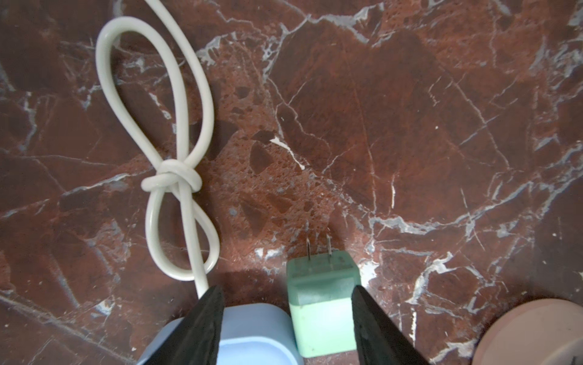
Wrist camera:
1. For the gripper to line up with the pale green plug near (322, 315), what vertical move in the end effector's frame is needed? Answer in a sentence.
For the arm to point straight at the pale green plug near (322, 315), its up/down shift in the gripper's own frame is 0.023 m down.
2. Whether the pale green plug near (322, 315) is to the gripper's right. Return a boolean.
true
